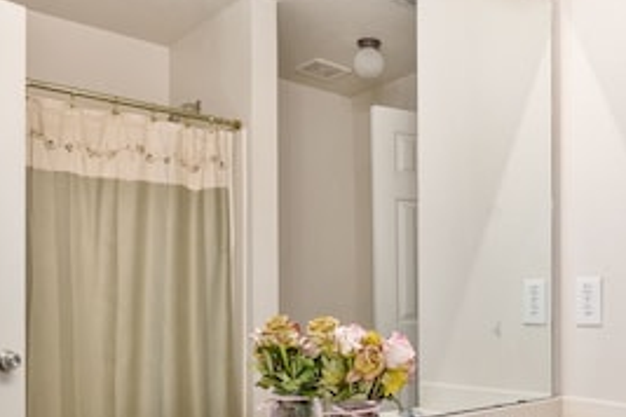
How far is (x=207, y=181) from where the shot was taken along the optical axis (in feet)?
4.42

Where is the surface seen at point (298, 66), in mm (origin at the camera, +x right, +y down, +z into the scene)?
(-16, -286, 1510)

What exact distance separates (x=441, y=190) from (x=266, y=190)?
521 mm

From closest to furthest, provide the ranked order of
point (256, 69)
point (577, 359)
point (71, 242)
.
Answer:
1. point (71, 242)
2. point (256, 69)
3. point (577, 359)

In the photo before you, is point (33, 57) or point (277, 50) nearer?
point (33, 57)

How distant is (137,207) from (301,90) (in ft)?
1.45

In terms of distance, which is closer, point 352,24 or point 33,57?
point 33,57

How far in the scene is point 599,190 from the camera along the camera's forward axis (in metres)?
1.75

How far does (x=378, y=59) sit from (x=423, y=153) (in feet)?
0.79

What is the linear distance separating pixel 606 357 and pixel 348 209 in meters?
0.79

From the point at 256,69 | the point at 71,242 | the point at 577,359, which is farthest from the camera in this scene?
the point at 577,359

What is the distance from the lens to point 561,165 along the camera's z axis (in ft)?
6.10

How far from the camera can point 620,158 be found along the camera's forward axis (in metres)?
1.70

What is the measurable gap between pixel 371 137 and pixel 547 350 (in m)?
0.76

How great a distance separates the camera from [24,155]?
1.16 m

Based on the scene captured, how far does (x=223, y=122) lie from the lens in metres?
1.37

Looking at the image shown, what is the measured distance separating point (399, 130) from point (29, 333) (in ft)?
2.93

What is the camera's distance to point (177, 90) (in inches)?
51.4

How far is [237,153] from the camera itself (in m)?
1.39

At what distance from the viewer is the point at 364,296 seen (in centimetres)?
151

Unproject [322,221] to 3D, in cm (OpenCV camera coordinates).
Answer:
(3, 3, 149)

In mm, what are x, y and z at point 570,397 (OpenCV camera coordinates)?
(700, 511, 1748)

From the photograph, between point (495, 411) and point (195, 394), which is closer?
point (195, 394)
